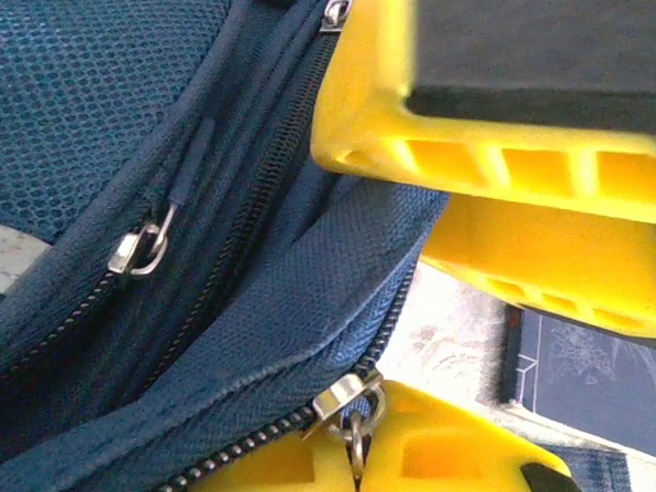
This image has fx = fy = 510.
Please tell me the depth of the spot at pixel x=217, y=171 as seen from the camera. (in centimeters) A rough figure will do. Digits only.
11
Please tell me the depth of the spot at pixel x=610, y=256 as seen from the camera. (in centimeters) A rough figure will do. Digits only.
10
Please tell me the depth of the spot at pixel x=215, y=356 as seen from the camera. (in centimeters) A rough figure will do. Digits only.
7
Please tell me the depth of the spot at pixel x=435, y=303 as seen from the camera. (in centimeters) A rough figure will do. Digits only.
20
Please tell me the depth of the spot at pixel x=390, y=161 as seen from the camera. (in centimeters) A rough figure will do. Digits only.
7
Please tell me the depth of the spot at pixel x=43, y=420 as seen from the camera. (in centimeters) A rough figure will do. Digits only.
9
